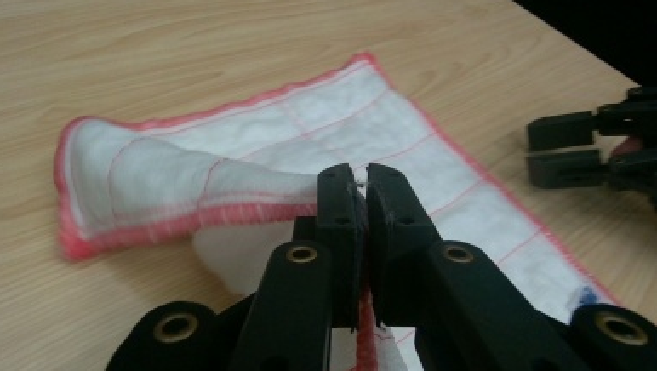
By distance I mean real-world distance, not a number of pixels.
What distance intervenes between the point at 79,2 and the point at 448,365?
34.3cm

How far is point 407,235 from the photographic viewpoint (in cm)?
7.7

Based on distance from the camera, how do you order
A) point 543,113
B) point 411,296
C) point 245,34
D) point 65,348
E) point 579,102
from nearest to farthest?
point 411,296 → point 65,348 → point 245,34 → point 543,113 → point 579,102

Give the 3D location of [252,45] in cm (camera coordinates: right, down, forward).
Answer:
(-6.0, -11.0, 28.8)

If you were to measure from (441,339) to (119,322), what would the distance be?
140mm

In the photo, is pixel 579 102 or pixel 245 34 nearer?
pixel 245 34

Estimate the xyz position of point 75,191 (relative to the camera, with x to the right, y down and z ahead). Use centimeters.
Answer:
(-11.3, 0.3, 16.3)

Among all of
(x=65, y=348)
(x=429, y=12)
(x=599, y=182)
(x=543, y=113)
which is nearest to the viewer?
(x=65, y=348)

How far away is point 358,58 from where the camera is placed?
0.976ft

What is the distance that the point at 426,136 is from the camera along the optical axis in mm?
265

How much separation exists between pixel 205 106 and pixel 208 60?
49 millimetres

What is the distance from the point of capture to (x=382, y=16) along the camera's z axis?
360 millimetres

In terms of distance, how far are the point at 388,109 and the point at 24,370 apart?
242mm

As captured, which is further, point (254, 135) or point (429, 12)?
point (429, 12)

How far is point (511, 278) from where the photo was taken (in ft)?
0.682

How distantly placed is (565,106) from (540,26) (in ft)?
0.494

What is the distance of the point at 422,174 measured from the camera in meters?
0.242

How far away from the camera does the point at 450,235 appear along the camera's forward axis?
0.712 feet

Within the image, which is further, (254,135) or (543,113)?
(543,113)

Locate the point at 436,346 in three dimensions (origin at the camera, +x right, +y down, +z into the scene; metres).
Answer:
(0.021, 0.031, 0.071)

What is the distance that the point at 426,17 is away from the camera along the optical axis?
378mm

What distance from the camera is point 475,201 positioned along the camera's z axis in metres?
0.238

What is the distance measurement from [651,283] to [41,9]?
0.448 m
